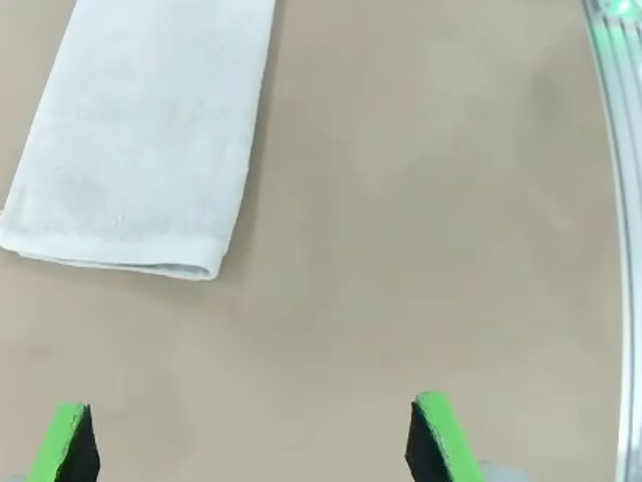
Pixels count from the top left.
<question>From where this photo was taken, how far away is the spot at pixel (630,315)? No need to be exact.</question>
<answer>22 inches</answer>
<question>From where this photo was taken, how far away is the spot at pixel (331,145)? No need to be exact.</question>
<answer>17 inches</answer>
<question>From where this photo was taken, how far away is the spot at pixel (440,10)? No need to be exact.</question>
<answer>19 inches</answer>
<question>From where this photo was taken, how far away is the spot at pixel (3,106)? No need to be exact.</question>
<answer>17 inches</answer>
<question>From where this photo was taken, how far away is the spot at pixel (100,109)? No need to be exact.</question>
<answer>17 inches</answer>
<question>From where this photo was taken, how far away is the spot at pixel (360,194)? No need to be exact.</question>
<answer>17 inches</answer>
